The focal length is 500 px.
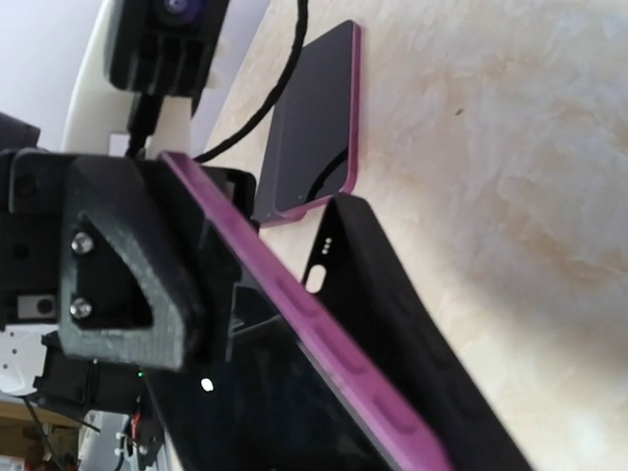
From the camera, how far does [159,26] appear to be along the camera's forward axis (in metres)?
0.15

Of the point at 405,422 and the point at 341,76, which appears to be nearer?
the point at 405,422

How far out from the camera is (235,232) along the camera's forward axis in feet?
0.33

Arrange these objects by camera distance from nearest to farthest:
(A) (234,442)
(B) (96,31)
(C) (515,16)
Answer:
(A) (234,442), (B) (96,31), (C) (515,16)

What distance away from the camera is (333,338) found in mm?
76

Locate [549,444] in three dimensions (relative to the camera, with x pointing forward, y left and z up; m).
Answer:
(0.156, -0.084, -0.072)

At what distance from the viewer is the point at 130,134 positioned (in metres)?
0.18

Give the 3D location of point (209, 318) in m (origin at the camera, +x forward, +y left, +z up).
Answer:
(0.106, 0.021, -0.018)

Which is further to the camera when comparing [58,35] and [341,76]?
[58,35]

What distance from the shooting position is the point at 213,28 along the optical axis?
6.14 inches

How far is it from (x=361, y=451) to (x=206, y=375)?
0.06m

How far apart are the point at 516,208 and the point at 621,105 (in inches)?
2.28

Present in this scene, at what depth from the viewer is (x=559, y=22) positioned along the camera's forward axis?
0.20 m

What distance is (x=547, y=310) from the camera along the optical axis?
6.79 inches

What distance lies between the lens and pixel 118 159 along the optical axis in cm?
15.5

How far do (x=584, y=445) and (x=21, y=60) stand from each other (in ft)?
2.15

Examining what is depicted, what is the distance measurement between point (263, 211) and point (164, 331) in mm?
283
